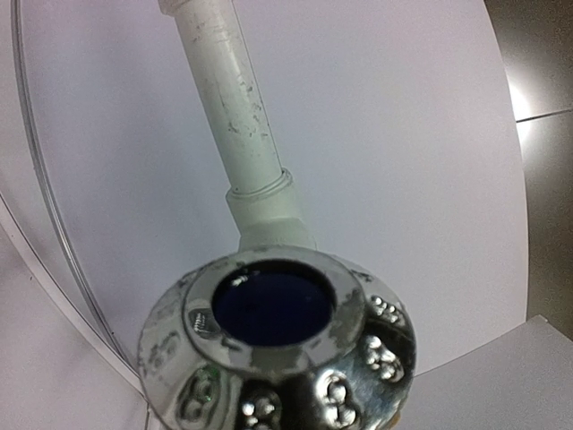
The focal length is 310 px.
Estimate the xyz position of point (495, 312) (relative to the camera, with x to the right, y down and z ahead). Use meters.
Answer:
(0.512, 0.229, 0.586)

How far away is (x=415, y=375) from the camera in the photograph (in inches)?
24.17

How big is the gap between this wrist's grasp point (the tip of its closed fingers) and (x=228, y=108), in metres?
0.102

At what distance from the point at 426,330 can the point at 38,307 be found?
0.724m

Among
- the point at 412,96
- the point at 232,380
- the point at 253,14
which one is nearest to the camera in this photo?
the point at 232,380

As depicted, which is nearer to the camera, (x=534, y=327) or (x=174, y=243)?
(x=174, y=243)

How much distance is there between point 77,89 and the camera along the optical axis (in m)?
0.440

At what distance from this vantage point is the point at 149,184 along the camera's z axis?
1.599ft

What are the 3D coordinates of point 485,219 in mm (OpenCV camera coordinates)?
(417, 7, 532)

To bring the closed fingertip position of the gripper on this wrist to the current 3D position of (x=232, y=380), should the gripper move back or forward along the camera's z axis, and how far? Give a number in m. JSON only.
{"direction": "back", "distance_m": 0.029}

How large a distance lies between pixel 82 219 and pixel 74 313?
173 mm

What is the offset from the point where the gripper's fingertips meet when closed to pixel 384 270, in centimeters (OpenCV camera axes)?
(19.1, 4.9, 44.9)

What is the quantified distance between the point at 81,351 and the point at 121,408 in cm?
14.2

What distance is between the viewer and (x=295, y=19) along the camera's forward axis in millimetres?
438

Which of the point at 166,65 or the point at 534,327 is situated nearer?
the point at 166,65

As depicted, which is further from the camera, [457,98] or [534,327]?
[534,327]

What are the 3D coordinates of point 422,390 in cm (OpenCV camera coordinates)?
(32.0, 39.3, 56.9)

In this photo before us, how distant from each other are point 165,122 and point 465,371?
0.806 metres

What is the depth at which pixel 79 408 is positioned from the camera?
0.348 m

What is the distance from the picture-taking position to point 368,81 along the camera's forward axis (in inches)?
18.36

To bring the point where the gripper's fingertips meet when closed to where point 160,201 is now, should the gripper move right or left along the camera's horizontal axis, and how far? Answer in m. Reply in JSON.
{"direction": "left", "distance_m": 0.203}

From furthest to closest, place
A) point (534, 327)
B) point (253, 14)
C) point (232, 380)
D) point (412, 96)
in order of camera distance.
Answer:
point (534, 327), point (412, 96), point (253, 14), point (232, 380)

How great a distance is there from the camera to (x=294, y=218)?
14.8cm

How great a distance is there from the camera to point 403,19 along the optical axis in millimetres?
441

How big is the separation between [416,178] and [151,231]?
47.4cm

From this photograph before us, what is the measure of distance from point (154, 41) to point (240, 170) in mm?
445

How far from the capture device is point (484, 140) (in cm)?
49.6
